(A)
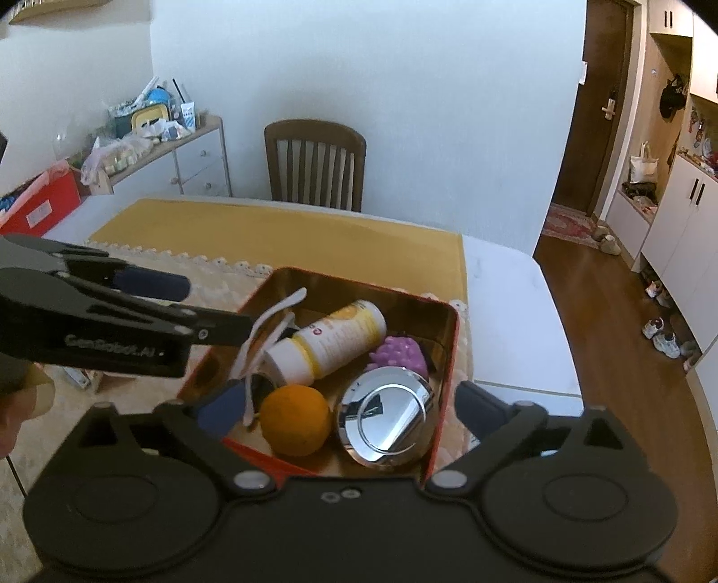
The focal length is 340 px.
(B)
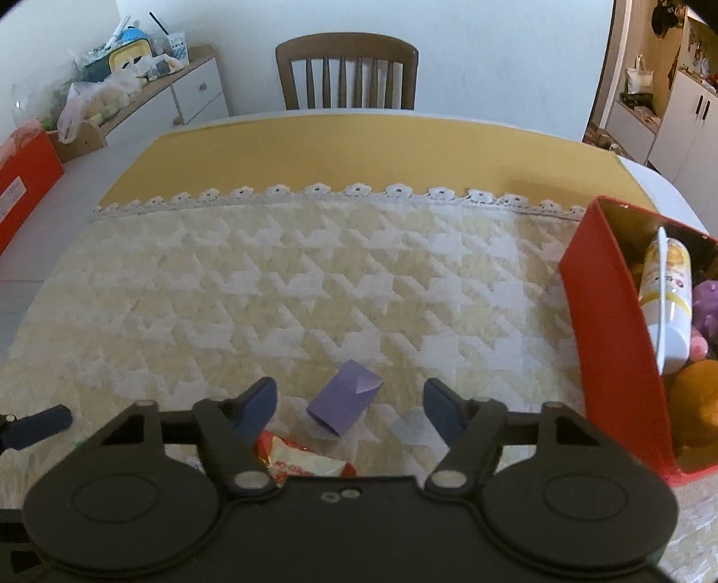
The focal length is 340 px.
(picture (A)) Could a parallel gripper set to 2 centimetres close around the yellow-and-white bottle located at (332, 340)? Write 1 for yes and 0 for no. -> 0
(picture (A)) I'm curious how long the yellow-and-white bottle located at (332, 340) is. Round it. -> 11 centimetres
